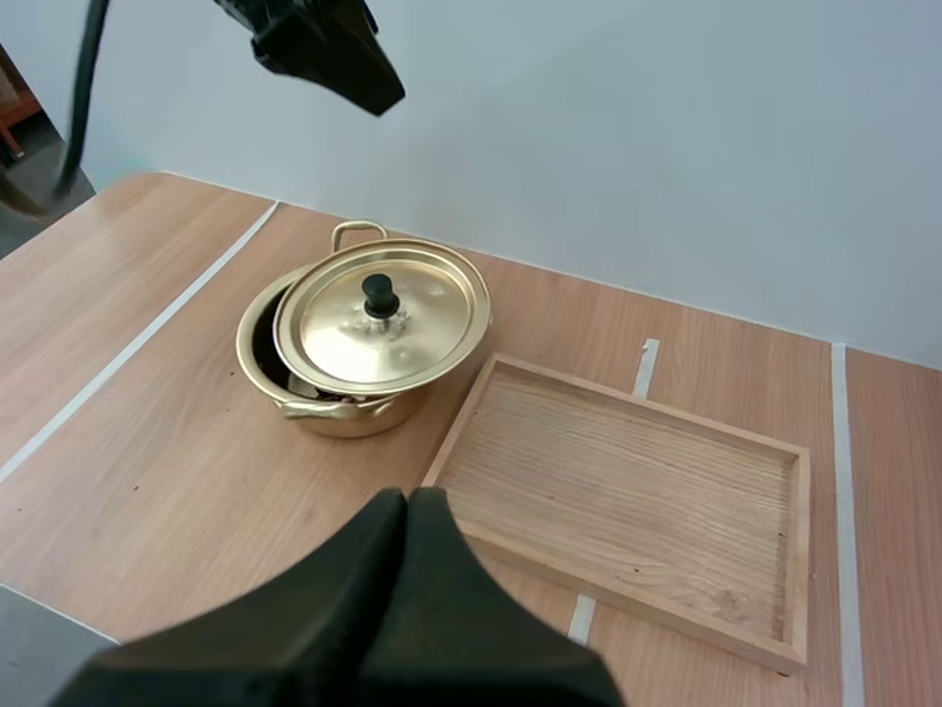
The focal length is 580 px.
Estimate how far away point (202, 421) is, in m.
0.476
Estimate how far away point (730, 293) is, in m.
0.543
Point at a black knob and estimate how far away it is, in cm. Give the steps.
Position in the image: (380, 305)
Opposite edges: (369, 275), (387, 317)
Size in the image = sqrt((387 - 369)**2 + (317 - 275)**2) = 46 px
Real size ~ 3.5 cm
Depth = focal length * real size / size in the image = 580 * 3.5 / 46 = 44.1 cm
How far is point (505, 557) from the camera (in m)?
0.393
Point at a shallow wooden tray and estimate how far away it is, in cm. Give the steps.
Position in the image: (663, 511)
Opposite edges: (453, 426), (807, 566)
Size in the image = sqrt((807 - 453)**2 + (566 - 426)**2) = 381 px
Real size ~ 26.1 cm
Depth = focal length * real size / size in the image = 580 * 26.1 / 381 = 39.7 cm
